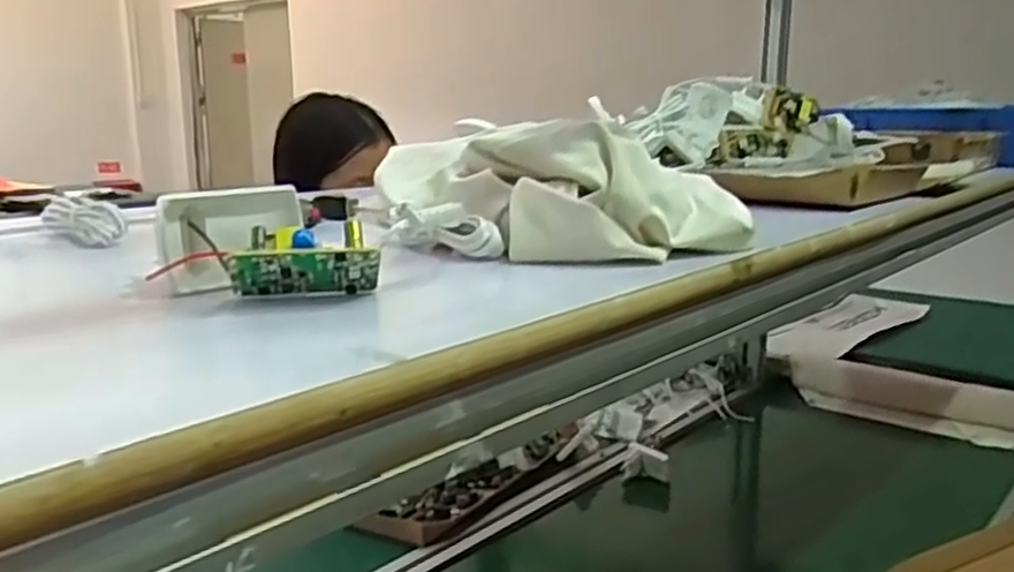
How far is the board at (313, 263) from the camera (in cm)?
32.3
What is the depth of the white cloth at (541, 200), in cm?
42.9
